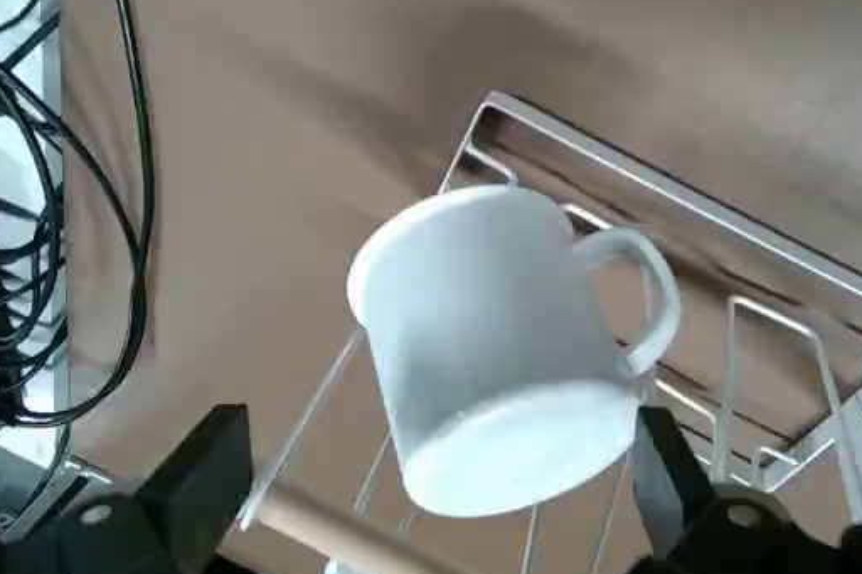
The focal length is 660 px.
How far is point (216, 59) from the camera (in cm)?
31.6
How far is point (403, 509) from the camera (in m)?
0.464
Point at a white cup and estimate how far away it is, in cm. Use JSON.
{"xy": [504, 356], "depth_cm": 15.8}
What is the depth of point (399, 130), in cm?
30.8
